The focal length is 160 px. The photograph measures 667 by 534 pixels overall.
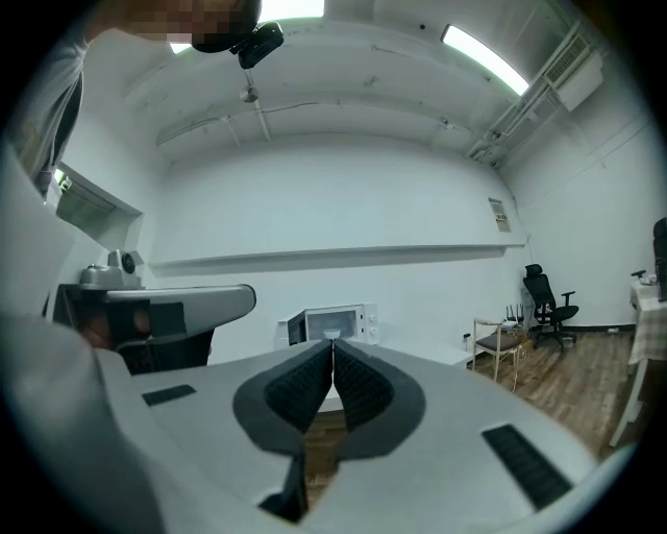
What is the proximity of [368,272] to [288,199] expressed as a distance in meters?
1.009

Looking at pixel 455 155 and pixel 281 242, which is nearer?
pixel 281 242

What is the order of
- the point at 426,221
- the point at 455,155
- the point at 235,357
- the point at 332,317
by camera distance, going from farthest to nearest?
the point at 455,155 → the point at 426,221 → the point at 235,357 → the point at 332,317

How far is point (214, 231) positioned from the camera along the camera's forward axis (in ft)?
4.246

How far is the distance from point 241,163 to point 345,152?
1.184 metres

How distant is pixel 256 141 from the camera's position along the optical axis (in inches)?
59.77

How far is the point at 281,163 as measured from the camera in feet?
4.800

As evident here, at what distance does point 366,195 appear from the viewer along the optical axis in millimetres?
1433

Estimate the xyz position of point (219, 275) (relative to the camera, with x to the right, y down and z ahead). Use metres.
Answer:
(-1.114, 0.089, 1.335)

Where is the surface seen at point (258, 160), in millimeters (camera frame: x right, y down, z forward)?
(-836, -1185, 1462)

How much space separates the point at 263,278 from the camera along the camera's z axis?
4.443 feet

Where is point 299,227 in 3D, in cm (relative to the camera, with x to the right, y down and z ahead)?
(-30.2, -33.9, 133.7)

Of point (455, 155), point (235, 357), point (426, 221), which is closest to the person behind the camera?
point (235, 357)

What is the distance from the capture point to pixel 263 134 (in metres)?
1.458

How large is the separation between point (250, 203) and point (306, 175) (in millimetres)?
619

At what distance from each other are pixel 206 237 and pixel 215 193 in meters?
0.508

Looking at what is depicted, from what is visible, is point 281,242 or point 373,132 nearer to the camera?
point 281,242

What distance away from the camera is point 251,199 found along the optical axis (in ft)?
4.489

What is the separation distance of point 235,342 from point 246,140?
227.0 centimetres

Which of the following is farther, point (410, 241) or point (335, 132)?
point (335, 132)

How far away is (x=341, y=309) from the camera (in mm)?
817

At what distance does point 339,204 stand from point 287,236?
21.75 inches

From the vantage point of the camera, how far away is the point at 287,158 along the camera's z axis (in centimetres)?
147.9
